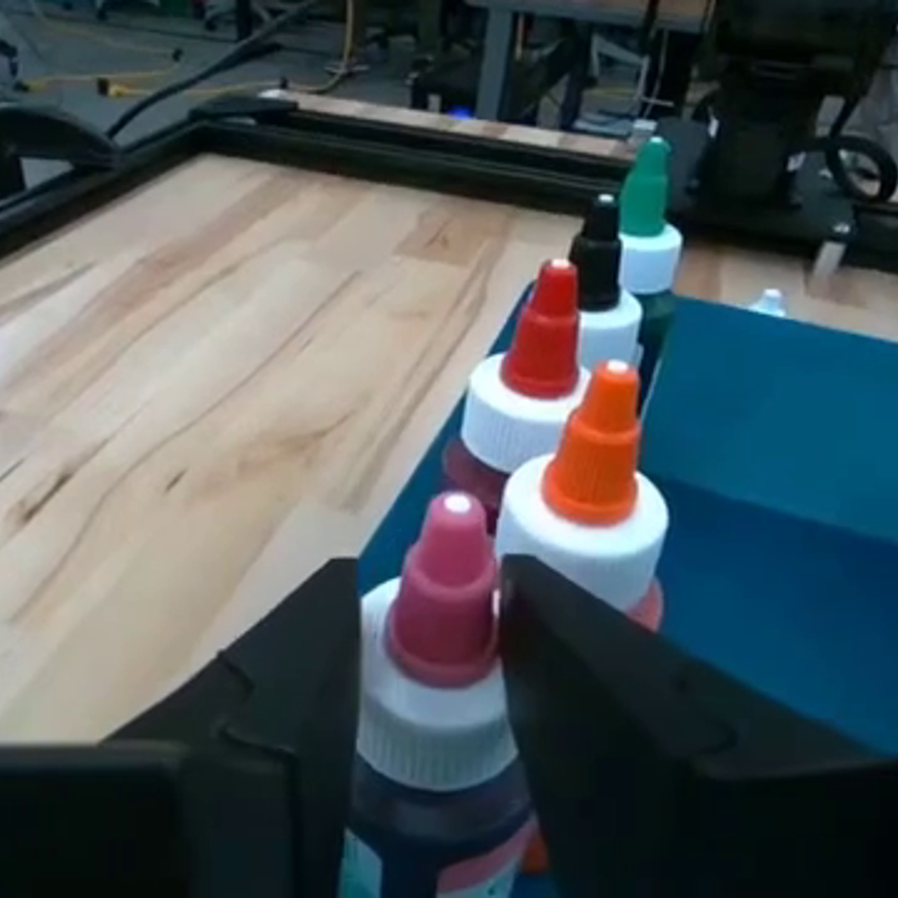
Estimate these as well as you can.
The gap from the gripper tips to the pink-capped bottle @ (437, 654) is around 1.2 cm.
